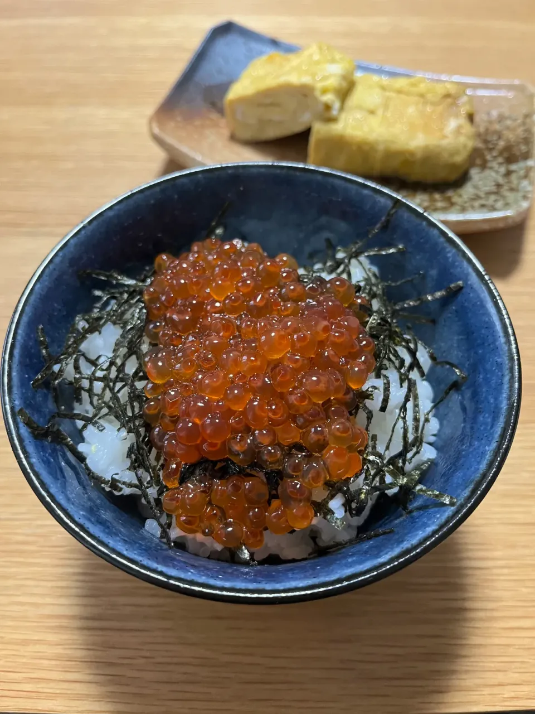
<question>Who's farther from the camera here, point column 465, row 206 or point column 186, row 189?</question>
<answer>point column 465, row 206</answer>
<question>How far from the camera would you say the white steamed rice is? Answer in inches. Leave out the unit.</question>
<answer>8</answer>
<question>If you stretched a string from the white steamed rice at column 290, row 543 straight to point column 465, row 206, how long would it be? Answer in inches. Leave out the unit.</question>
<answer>5</answer>
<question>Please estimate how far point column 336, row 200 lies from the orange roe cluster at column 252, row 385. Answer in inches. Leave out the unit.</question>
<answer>3</answer>
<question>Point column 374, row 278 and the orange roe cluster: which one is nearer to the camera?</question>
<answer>orange roe cluster</answer>
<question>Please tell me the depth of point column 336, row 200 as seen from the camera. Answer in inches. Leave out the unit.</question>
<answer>9</answer>
